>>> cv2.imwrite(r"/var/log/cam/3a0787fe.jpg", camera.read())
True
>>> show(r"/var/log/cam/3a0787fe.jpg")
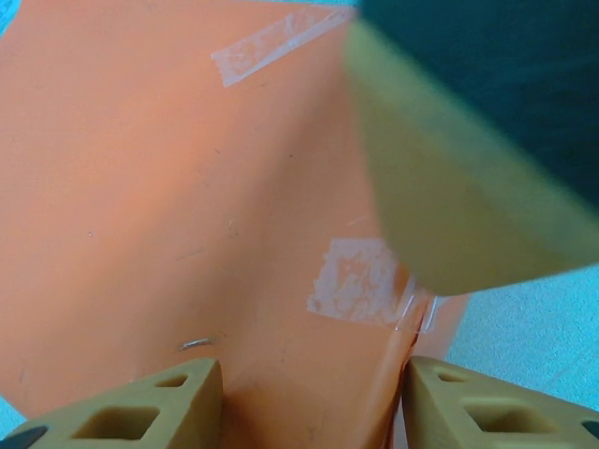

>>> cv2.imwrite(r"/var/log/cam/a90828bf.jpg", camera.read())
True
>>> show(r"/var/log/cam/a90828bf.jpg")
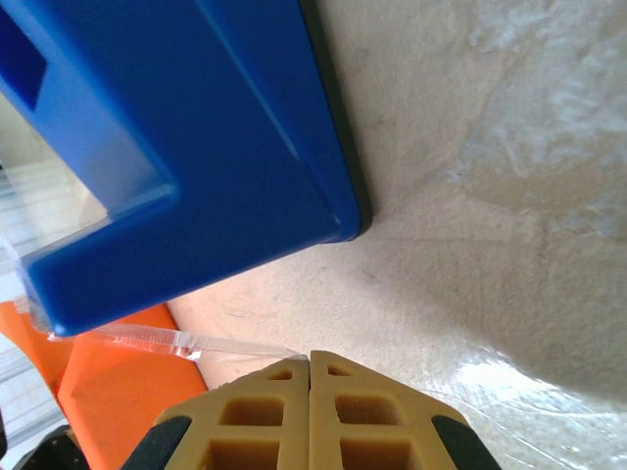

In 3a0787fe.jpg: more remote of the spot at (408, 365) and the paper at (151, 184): The paper at (151, 184).
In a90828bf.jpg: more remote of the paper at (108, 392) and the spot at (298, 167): The paper at (108, 392).
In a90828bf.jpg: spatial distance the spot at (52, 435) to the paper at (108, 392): 7.7 inches.
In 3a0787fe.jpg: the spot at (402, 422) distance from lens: 3.7 inches.
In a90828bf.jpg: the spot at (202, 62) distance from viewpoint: 2.7 inches.
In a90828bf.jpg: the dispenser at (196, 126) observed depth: 2.7 inches.
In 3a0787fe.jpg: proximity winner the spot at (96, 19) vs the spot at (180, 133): The spot at (180, 133).
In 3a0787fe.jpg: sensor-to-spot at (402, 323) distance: 3.2 inches.
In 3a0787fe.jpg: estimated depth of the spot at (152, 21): 5.8 inches.
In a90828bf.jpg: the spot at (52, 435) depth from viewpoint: 13.5 inches.
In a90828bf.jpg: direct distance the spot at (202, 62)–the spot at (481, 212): 2.3 inches.
